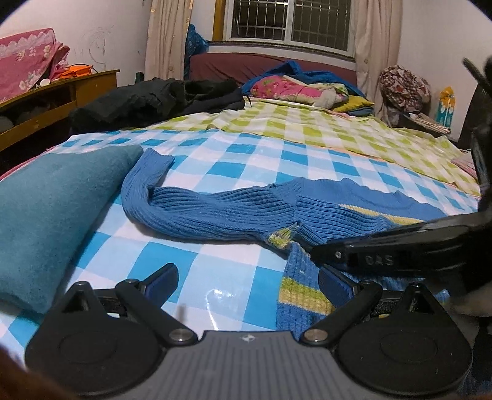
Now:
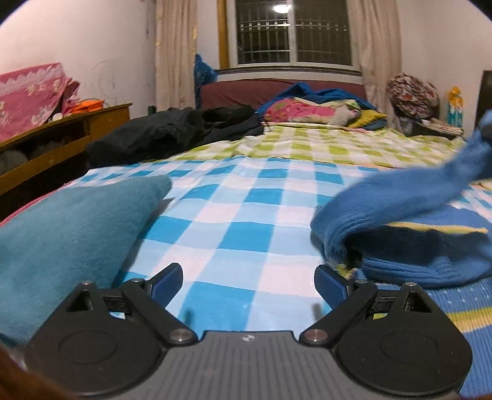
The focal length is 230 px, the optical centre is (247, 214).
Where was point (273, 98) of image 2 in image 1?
[261, 73]
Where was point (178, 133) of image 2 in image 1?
[159, 103]
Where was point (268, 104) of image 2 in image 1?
[256, 79]
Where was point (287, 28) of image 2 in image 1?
[286, 7]
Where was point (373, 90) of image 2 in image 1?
[364, 78]
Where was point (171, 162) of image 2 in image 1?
[148, 131]
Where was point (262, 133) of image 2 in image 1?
[242, 108]
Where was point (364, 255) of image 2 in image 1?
moved
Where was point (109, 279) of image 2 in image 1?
[79, 237]
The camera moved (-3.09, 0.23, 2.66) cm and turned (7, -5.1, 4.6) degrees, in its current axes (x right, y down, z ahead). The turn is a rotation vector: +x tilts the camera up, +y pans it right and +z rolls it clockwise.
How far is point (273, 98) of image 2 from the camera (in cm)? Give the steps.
Same point in image 1: (261, 73)
Lens distortion: too large to triangulate
Depth ≈ 181.7 cm
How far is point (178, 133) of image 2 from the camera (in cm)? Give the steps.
Same point in image 1: (159, 103)
Lens distortion: too large to triangulate
Depth ≈ 63.7 cm
